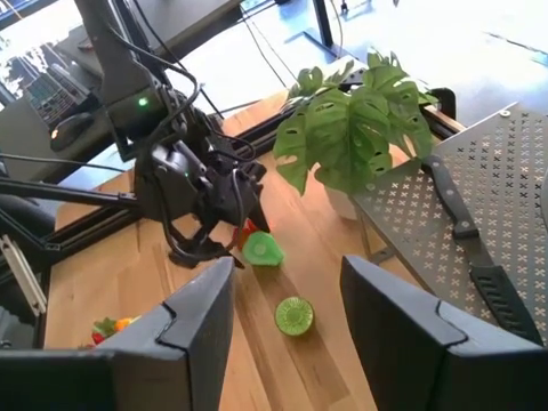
[request] If a zoomed-in crop is centered on the green lime slice at pixel (295, 313) and I want it on the black-handled knife at pixel (488, 274) instead, which way do I slide the crop, right or left?
a) left b) right
[reply] b
[request] Loading items starting from the right side of the image, is the leafy plant at pixel (340, 129) loaded before or after the black-handled knife at pixel (488, 274)?
a) after b) before
[reply] a
